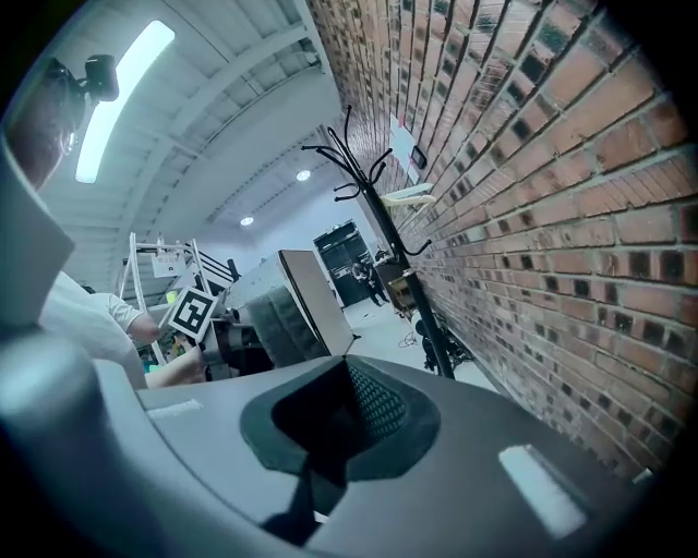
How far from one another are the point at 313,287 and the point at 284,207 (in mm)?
5312

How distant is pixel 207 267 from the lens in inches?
157.31

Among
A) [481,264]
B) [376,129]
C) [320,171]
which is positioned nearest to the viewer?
[481,264]

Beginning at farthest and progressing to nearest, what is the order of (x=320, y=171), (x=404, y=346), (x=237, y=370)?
(x=320, y=171) > (x=404, y=346) > (x=237, y=370)

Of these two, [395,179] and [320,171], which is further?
[320,171]

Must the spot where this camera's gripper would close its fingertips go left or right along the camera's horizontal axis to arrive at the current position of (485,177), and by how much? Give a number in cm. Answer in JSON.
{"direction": "right", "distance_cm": 40.5}

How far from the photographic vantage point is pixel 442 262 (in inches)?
41.51

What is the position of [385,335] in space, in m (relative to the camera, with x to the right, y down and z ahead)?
(0.580, 0.939, 2.545)

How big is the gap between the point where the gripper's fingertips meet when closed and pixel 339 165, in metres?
0.673

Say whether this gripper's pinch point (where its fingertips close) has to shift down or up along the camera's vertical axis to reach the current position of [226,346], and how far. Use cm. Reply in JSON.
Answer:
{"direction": "down", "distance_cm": 4.4}

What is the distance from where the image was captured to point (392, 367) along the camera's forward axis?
0.089 m

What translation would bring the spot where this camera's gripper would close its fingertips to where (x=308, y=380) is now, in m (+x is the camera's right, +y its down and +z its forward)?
(-0.015, 0.002, -0.030)

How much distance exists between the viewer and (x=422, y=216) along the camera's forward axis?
3.310ft

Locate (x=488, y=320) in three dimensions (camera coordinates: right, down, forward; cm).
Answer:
(73.2, 23.3, 70.7)

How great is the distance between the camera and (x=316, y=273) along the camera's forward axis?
2.844 meters

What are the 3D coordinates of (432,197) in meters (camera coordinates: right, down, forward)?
(0.239, -0.229, 0.419)

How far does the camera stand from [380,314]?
371.5cm

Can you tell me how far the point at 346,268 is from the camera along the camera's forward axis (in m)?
6.144

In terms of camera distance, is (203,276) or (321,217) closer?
(203,276)

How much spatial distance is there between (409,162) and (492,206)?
0.555 meters

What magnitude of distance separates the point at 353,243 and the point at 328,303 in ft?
12.412

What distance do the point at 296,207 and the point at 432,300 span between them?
625.9cm

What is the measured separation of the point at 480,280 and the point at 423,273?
3.552 ft

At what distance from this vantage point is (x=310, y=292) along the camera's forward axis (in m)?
2.398

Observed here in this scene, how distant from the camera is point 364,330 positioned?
314.9 cm

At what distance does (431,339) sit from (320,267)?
8.629 feet

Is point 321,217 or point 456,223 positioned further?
point 321,217
